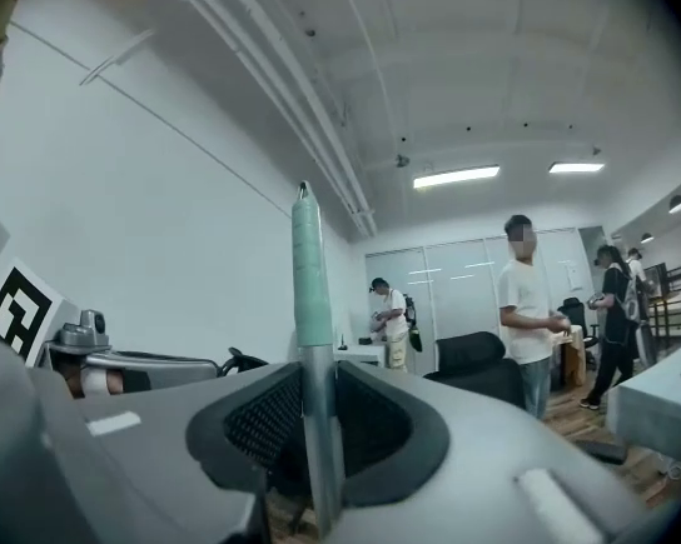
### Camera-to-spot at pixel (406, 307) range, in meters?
2.74 meters

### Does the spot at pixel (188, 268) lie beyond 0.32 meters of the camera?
yes

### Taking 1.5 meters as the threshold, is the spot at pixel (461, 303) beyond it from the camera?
yes

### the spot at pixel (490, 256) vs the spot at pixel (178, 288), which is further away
the spot at pixel (490, 256)

